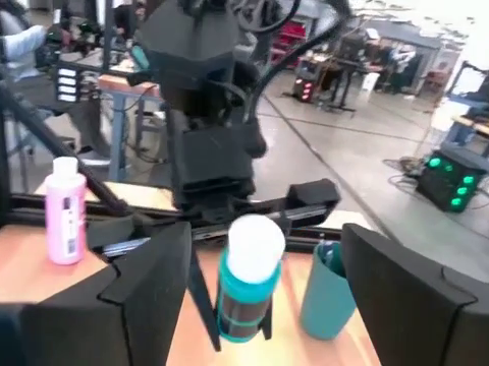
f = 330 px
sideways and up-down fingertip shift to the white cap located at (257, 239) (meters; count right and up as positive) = (-0.002, -0.027)
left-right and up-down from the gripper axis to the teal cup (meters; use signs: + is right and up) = (+0.109, -0.252)
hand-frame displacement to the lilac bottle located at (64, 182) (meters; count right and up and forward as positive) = (-0.247, -0.104, +0.321)
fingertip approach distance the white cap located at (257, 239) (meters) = 0.044
